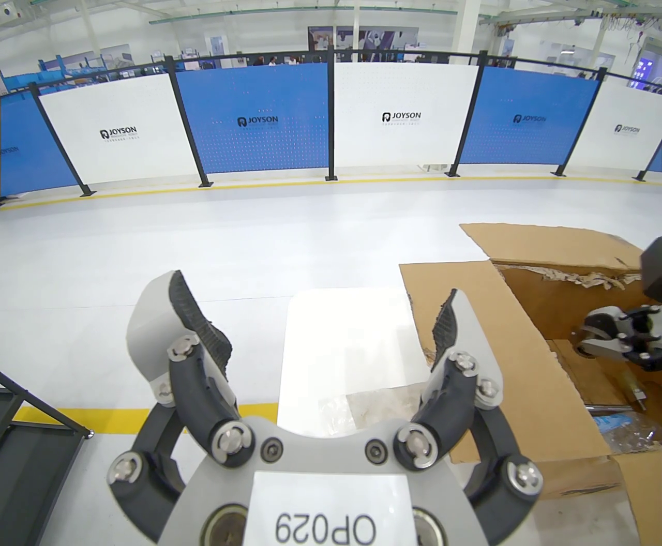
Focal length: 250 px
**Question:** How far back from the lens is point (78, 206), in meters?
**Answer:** 2.404

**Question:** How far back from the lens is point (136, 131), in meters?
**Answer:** 2.368

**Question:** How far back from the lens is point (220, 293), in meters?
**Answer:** 1.429

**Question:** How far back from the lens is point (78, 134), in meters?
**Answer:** 2.314

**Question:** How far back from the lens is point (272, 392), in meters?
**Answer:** 1.009

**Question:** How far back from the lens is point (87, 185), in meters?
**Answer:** 2.634

